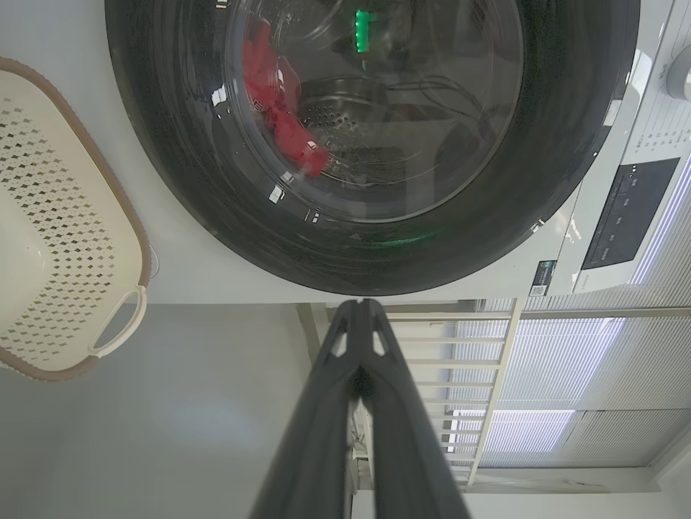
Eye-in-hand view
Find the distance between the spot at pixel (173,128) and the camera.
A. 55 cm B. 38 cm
B
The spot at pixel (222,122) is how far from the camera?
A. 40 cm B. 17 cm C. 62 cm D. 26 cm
A
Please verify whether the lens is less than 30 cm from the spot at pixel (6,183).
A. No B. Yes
A
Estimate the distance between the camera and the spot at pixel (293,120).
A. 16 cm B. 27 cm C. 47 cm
C
